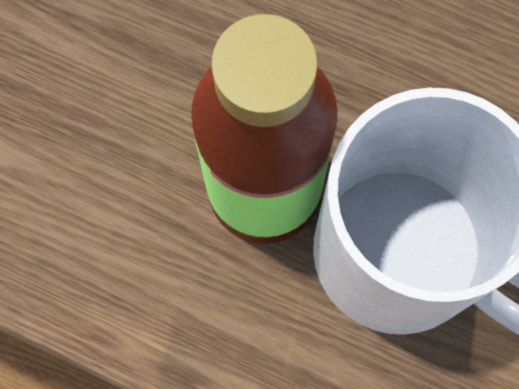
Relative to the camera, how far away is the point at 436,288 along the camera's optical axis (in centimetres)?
40.2

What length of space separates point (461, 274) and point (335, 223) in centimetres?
11.2

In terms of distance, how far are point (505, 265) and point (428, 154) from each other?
0.230 feet

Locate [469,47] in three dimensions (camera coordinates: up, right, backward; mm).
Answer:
(66, 94, -432)

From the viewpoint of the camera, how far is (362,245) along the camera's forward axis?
0.41 m

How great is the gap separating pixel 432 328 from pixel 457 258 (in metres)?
0.03

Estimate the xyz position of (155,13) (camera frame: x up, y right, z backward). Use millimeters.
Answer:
(82, -47, -437)

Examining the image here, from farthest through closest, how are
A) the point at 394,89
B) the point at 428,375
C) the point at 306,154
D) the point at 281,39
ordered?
the point at 394,89 → the point at 428,375 → the point at 306,154 → the point at 281,39

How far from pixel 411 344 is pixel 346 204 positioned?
0.210 ft

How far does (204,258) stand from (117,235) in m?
0.04

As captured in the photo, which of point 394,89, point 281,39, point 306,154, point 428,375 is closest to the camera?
point 281,39

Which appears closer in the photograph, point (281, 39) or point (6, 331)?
point (281, 39)

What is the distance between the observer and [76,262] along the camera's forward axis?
1.343 feet

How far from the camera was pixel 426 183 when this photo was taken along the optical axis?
41.3 cm

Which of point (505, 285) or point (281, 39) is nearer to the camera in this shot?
point (281, 39)

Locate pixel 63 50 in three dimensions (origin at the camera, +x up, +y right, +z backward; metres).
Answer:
(0.064, -0.087, -0.433)

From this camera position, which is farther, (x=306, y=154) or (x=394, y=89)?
(x=394, y=89)

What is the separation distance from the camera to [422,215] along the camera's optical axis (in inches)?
16.12

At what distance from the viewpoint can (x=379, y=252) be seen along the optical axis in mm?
406

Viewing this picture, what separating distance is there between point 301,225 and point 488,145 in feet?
0.30

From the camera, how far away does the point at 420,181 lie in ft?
1.35

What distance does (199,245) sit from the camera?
1.348 feet

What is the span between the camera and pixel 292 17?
17.17 inches
